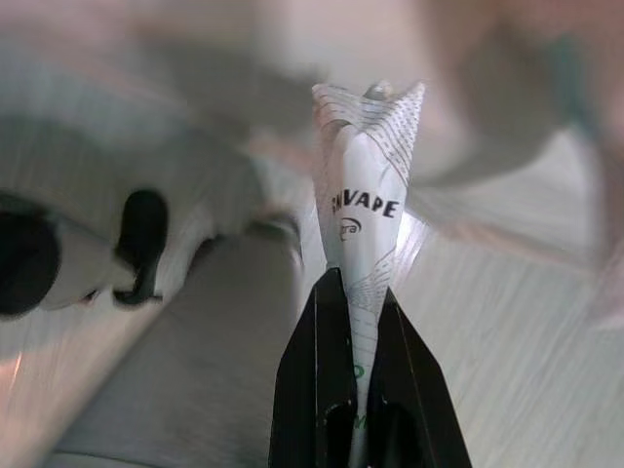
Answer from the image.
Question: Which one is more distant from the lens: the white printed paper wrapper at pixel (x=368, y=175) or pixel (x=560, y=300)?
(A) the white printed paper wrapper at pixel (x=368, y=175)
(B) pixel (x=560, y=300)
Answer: (B) pixel (x=560, y=300)

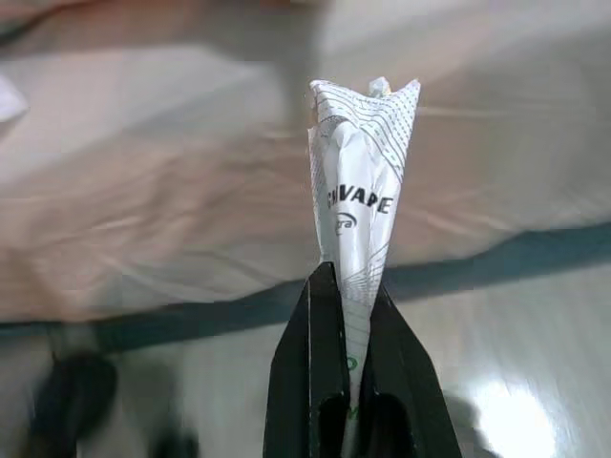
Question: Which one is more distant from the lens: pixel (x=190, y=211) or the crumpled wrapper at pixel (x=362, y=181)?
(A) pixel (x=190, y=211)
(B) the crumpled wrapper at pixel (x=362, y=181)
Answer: (A) pixel (x=190, y=211)

